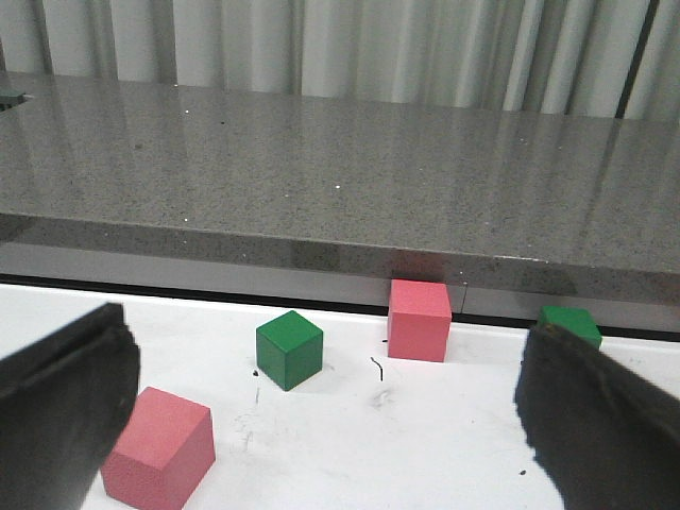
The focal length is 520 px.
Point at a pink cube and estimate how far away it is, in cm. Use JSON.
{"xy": [419, 319], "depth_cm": 52.3}
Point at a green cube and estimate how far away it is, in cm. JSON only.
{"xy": [289, 345], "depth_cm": 48.7}
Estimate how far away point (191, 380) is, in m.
0.51
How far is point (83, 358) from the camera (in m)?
0.08
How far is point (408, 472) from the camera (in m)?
0.43
